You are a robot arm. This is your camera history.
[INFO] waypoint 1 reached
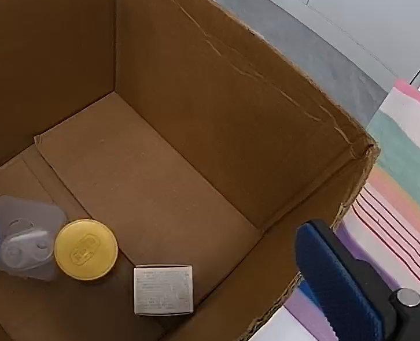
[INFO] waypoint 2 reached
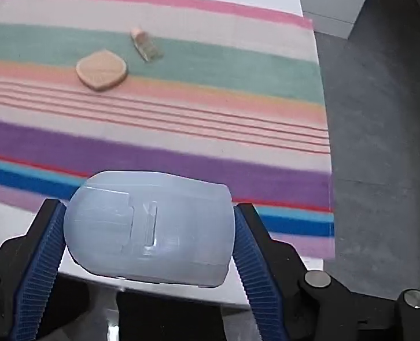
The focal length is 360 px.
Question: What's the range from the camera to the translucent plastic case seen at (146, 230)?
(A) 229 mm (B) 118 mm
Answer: (B)

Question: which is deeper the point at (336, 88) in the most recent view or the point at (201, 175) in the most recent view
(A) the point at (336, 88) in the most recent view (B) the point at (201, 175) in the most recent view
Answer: (A)

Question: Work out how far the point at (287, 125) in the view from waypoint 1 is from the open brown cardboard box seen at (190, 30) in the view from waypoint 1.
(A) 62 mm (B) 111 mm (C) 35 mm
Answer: (B)

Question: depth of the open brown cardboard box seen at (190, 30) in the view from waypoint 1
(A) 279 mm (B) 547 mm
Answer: (A)

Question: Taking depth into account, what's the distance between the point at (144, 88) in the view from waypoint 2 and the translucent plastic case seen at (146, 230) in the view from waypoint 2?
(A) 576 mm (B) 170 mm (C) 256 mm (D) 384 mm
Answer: (D)

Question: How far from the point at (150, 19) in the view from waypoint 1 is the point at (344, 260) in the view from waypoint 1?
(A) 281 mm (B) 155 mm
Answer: (A)

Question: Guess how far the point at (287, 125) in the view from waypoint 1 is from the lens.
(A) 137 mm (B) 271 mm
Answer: (B)

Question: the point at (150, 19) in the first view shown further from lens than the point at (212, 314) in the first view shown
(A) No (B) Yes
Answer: (B)

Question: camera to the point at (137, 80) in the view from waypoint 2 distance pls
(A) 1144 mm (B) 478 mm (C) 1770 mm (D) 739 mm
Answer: (B)

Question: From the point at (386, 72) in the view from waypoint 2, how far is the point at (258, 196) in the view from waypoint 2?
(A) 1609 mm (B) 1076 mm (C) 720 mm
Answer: (B)

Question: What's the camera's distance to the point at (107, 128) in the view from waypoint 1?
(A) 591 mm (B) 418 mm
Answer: (B)

